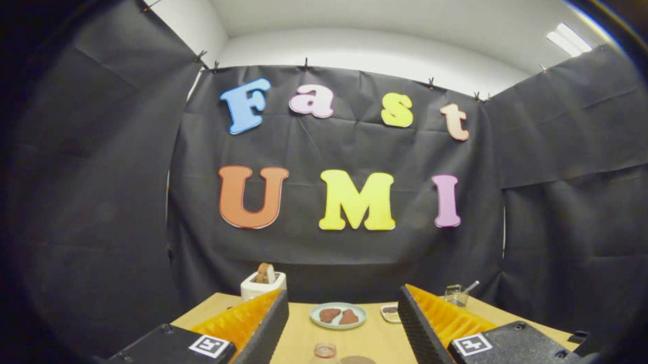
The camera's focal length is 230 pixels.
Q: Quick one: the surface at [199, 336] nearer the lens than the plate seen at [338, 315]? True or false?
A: true
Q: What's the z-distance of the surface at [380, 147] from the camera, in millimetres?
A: The surface at [380, 147] lies at roughly 1100 mm from the camera.
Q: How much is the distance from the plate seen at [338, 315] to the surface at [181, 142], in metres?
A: A straight line from the plate seen at [338, 315] to the surface at [181, 142] would be 1.121 m long.
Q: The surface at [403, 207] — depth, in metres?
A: The surface at [403, 207] lies at roughly 0.995 m from the camera.
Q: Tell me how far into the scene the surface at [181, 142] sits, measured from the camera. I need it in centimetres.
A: The surface at [181, 142] lies at roughly 96.5 cm from the camera.
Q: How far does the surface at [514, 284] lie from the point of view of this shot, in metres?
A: The surface at [514, 284] is at a depth of 0.781 m.
